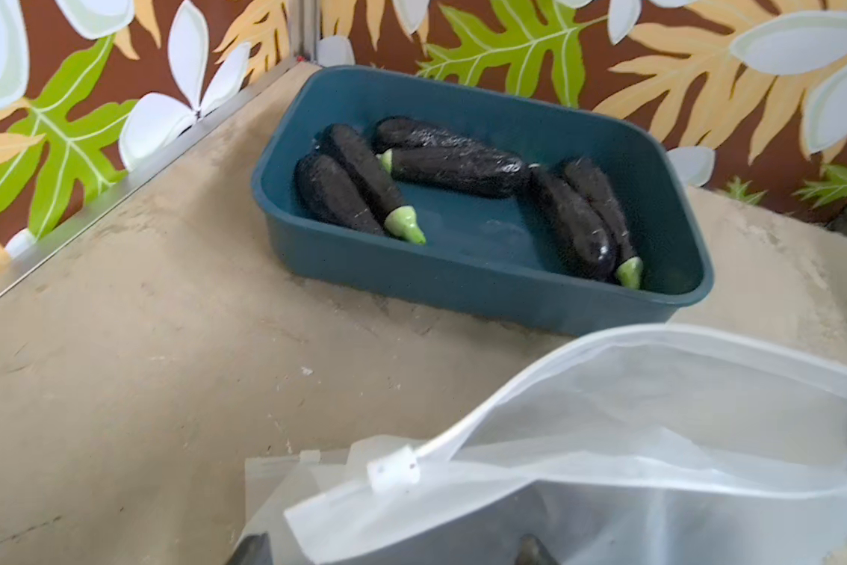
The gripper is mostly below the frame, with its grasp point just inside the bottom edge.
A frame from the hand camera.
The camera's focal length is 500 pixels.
| L/R of the blue bin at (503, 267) w.r.t. gripper | right |
| fingertips to the blue bin along approach axis (centimetres) | 25 |
